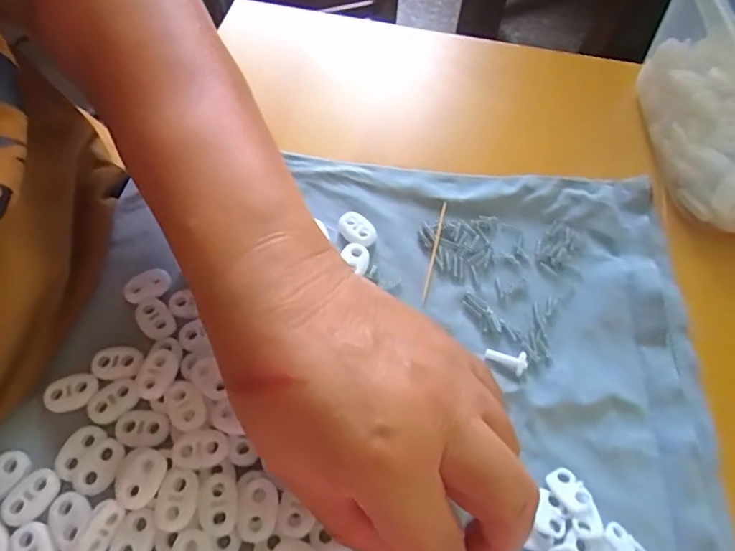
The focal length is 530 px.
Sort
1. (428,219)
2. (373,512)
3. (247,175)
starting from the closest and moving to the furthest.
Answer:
(373,512) → (247,175) → (428,219)

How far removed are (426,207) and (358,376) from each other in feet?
0.492

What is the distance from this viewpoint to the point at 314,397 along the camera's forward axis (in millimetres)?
159

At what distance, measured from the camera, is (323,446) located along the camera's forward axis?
16.0 centimetres

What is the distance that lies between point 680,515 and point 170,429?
0.214 m

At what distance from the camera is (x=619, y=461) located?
22.7 cm

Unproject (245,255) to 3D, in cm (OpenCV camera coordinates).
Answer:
(-4.1, -0.7, 17.6)

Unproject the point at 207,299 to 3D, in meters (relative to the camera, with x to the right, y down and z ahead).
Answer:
(-0.055, 0.008, 0.181)

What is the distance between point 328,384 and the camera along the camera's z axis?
0.160 meters

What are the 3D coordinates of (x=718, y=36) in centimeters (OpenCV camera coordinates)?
(21.1, -14.3, 31.8)

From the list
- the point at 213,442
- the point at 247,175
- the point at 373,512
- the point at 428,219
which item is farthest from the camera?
the point at 428,219

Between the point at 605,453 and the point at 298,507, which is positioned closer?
the point at 298,507

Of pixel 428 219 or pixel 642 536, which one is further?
pixel 428 219

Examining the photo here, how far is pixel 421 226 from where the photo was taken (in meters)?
0.283

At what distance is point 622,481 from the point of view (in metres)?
0.224

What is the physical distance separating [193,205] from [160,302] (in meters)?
0.088

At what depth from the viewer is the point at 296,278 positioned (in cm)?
17.9

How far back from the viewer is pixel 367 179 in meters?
0.299

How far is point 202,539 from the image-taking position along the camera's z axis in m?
0.198

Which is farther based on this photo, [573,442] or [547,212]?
[547,212]

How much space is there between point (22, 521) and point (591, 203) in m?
0.303

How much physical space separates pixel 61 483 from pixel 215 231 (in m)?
0.126

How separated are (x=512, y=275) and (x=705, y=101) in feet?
0.507
